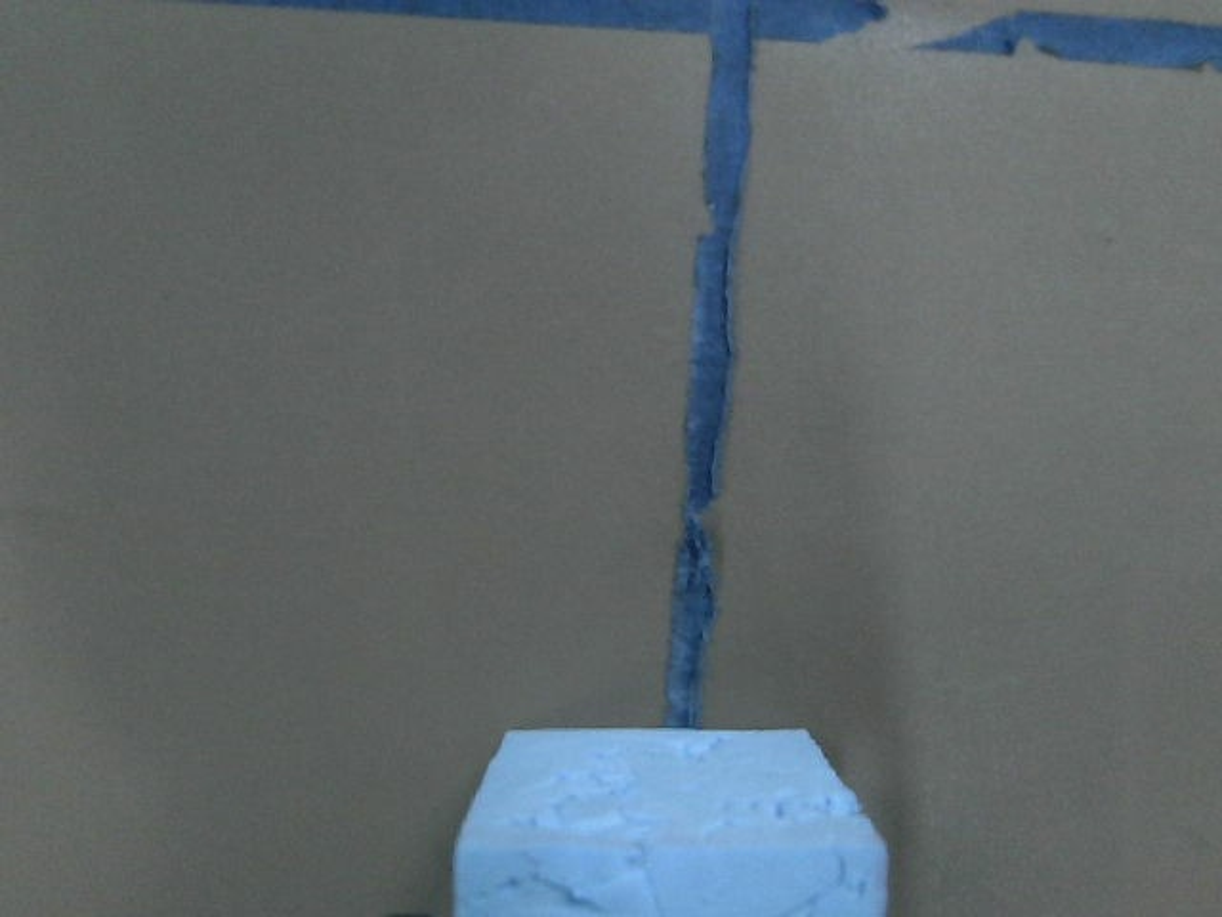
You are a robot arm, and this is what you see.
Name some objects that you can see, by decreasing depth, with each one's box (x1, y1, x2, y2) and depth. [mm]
1. blue tape strip: [920, 11, 1222, 69], 190 mm
2. blue tape strip: [666, 0, 752, 728], 189 mm

